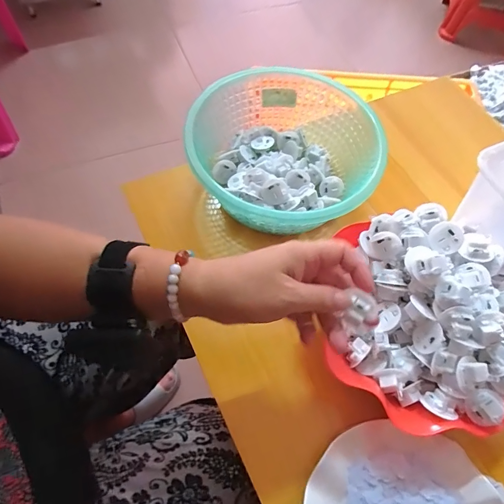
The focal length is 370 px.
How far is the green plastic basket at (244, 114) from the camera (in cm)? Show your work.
Endpoints: (184, 151), (387, 151)
Real size ≈ 26.3 cm
Apparent size = 387 − 184 = 203 px
Depth = focal length × real size ÷ apparent size = 370 × 26.3 ÷ 203 = 47.9 cm
